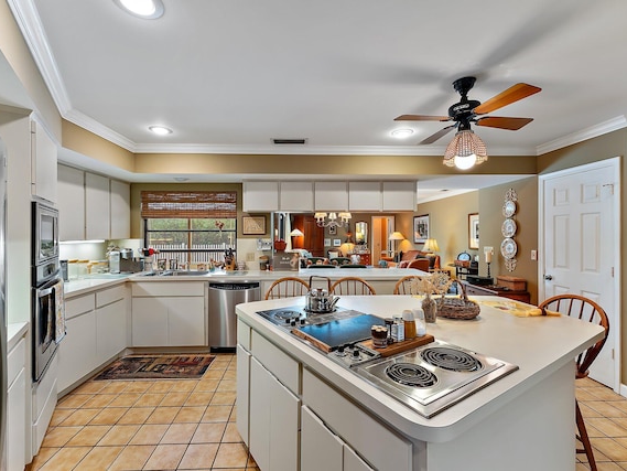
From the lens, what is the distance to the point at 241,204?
13.8 ft

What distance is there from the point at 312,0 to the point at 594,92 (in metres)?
2.24

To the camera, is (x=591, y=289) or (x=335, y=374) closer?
(x=335, y=374)

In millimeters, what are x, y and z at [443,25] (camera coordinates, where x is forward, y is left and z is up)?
(1532, -646, 1045)

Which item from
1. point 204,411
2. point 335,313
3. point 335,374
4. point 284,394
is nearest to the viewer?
point 335,374

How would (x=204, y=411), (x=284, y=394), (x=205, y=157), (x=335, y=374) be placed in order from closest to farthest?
(x=335, y=374), (x=284, y=394), (x=204, y=411), (x=205, y=157)

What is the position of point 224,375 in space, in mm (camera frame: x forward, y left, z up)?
(2991, 894, -1393)

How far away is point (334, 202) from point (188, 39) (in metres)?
2.55

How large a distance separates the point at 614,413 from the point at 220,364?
3468 millimetres

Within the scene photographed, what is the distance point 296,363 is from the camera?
1.34 meters

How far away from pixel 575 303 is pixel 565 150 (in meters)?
1.62

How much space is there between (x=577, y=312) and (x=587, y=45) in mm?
2637

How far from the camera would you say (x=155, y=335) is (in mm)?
3400

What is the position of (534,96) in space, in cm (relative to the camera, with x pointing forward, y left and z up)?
(232, -165, 104)

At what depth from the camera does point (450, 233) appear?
778 cm

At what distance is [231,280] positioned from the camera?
3.51 m

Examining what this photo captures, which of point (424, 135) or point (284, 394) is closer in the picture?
point (284, 394)

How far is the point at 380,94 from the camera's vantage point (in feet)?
7.39

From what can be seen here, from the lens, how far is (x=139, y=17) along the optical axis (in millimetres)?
1439

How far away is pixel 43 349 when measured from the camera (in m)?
1.93

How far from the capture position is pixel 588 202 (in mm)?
3069

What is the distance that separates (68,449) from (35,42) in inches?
96.0

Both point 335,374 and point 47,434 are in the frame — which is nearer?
point 335,374
